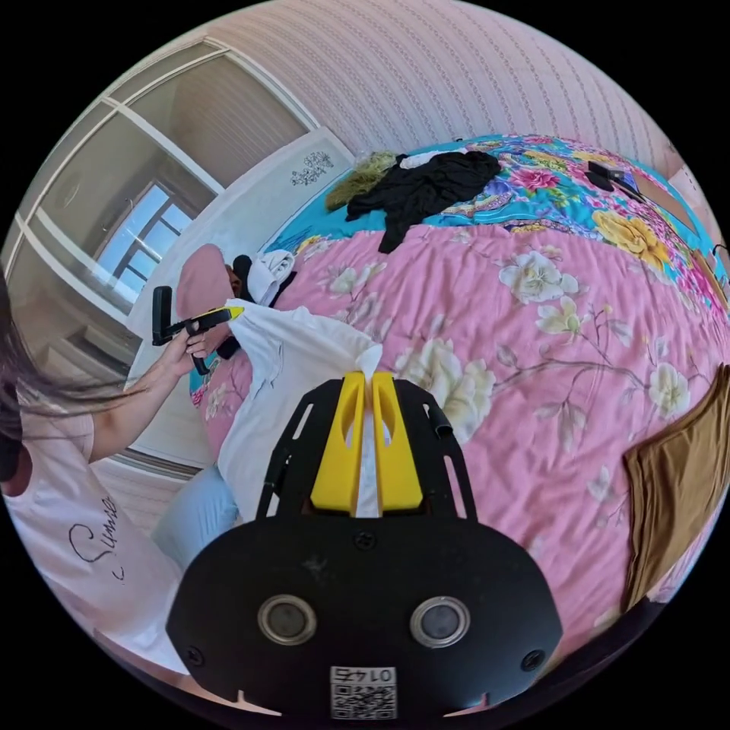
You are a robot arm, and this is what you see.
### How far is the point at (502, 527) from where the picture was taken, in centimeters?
19.2 cm.

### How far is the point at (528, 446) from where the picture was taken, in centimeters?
22.1 cm.

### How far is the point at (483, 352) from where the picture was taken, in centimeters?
31.1 cm.

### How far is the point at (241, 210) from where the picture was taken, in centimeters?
106.0 cm.

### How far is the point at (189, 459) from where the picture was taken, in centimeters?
151.6 cm.

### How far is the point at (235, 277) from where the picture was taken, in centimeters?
65.7 cm.

